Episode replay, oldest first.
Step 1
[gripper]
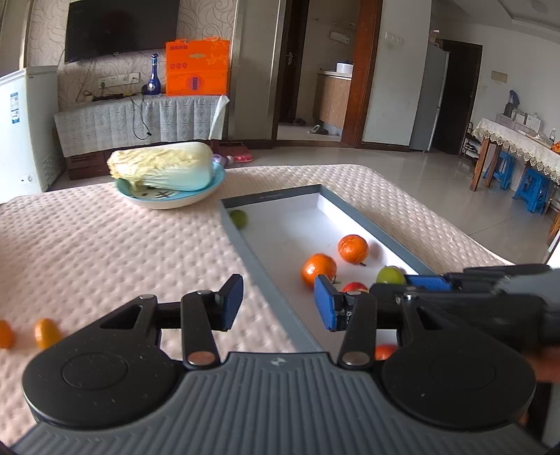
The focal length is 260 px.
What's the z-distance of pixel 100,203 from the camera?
15.3in
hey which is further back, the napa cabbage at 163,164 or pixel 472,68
pixel 472,68
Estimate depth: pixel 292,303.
10.4in
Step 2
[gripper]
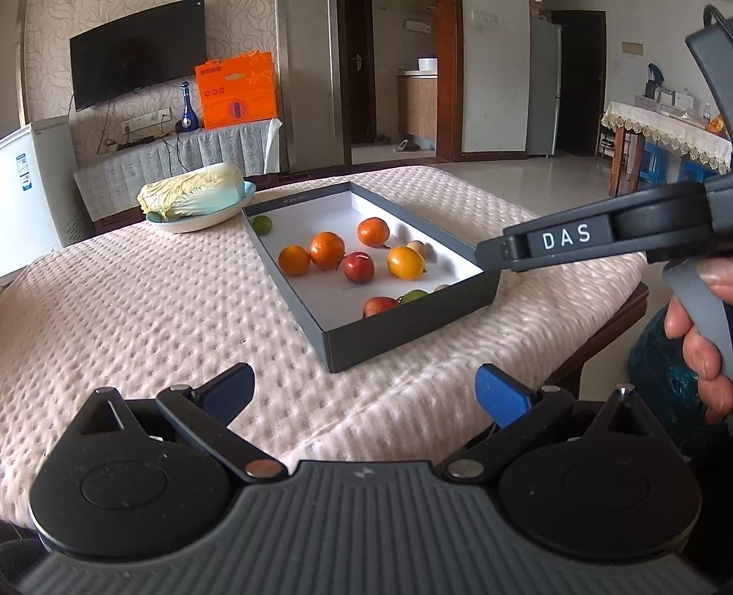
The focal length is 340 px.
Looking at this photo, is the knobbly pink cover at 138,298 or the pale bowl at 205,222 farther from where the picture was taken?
the pale bowl
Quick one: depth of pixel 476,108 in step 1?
120.7in
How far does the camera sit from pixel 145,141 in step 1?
59.9in
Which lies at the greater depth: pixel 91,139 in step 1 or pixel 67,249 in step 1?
pixel 91,139 in step 1
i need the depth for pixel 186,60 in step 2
59.6in
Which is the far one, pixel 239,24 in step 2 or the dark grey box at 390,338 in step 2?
pixel 239,24 in step 2
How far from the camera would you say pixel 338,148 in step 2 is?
88.9in
